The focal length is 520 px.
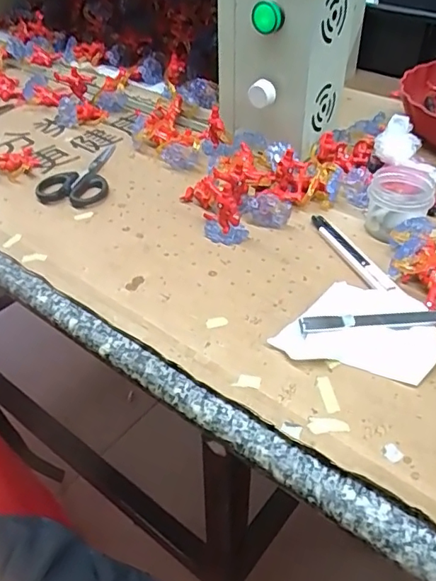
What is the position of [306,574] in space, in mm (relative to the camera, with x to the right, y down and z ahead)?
(200, 643, 1202)

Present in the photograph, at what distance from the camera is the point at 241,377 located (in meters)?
0.34

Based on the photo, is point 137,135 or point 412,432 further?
point 137,135

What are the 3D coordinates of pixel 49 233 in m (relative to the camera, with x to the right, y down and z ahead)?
(-0.150, -0.051, 0.470)

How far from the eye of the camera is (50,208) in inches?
19.71

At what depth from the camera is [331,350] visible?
343mm

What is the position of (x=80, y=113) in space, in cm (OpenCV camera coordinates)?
(-17.4, -22.5, 66.2)

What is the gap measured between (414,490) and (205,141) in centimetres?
43.1

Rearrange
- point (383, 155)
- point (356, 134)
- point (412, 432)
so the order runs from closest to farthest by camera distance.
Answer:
point (412, 432) < point (383, 155) < point (356, 134)

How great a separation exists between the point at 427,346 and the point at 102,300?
232 mm

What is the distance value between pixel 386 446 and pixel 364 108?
1.865 ft

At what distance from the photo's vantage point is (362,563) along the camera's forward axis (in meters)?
1.16

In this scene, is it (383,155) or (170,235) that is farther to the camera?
(383,155)

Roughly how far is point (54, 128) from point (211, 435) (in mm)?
481

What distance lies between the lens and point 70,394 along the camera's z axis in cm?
140.8

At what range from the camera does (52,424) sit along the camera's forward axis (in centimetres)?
106.6

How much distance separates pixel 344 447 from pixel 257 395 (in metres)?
0.06

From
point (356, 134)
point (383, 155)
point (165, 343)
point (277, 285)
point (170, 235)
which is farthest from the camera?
point (356, 134)

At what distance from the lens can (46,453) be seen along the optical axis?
1047 mm

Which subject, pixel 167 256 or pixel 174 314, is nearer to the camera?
pixel 174 314

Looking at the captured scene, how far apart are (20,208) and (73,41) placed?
16.78 inches

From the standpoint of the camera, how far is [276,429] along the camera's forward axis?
309 millimetres

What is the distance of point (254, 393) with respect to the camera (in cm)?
32.6
